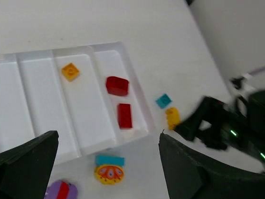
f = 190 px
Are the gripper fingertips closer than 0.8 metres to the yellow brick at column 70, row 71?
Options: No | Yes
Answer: Yes
